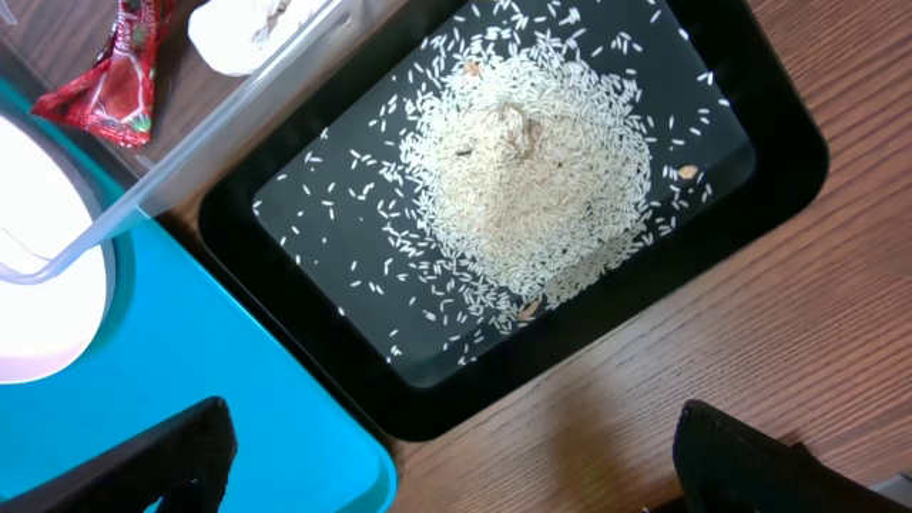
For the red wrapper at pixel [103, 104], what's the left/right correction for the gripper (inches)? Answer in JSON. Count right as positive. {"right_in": -7.5}
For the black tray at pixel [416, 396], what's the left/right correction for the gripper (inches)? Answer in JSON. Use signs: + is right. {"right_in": -1.0}
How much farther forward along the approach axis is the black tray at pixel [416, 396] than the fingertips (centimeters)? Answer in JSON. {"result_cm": 16.8}
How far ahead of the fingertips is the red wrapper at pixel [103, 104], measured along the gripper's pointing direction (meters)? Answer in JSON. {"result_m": 0.188}
